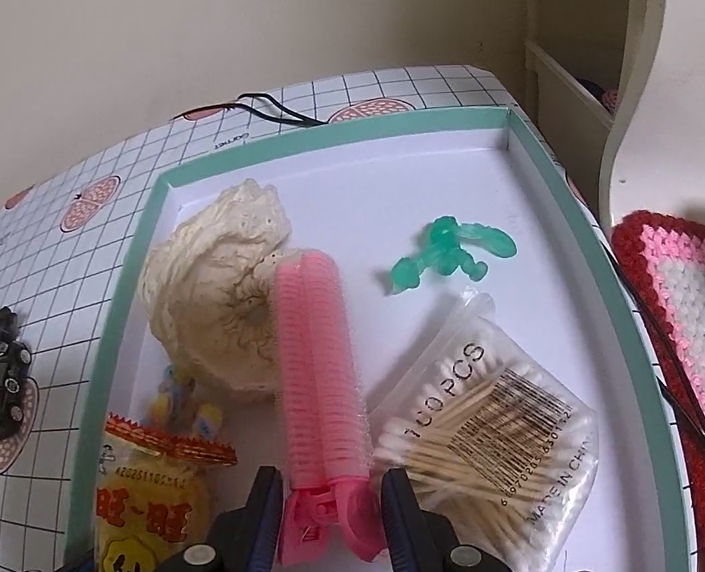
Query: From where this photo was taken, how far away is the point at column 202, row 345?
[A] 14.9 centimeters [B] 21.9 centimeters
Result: A
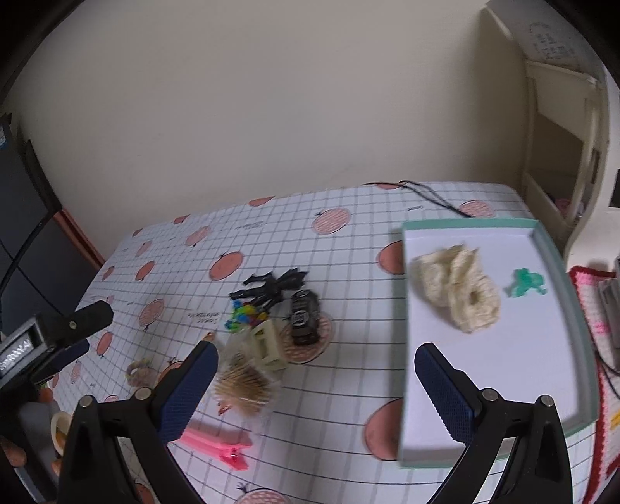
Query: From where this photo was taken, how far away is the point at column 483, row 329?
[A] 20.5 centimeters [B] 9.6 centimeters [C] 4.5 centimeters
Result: A
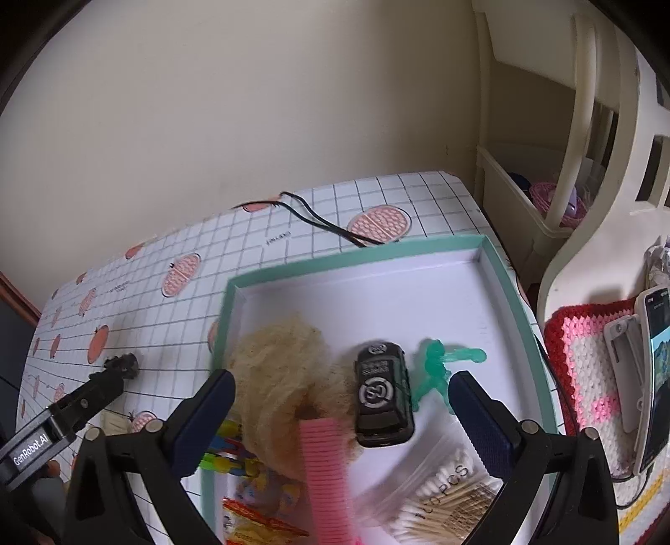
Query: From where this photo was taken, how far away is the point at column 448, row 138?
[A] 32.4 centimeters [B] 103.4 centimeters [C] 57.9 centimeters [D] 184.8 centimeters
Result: A
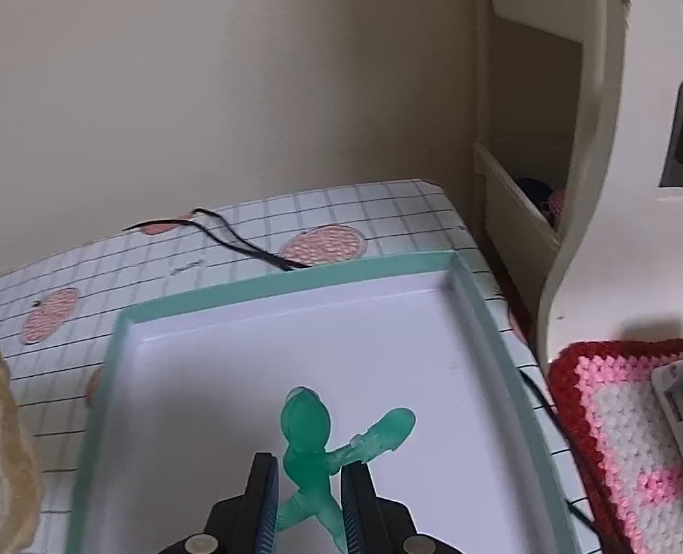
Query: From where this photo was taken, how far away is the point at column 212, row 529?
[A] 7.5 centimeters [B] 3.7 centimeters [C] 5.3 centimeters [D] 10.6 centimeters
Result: A
